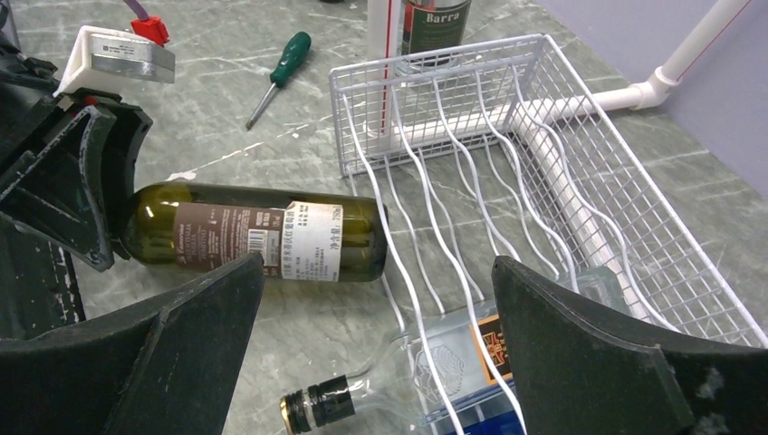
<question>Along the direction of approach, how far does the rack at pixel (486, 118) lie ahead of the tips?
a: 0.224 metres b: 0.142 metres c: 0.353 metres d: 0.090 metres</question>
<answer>a</answer>
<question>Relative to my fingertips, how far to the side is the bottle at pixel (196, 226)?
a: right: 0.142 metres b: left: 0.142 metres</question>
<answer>b</answer>
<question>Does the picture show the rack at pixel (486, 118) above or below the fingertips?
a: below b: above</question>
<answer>b</answer>
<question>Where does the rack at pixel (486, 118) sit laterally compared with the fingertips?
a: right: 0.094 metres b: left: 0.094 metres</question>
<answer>a</answer>
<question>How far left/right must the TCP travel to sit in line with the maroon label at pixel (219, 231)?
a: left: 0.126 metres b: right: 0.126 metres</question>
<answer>a</answer>
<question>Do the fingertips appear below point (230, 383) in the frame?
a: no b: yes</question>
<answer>a</answer>
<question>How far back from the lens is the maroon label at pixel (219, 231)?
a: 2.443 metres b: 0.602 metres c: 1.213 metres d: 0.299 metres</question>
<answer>d</answer>
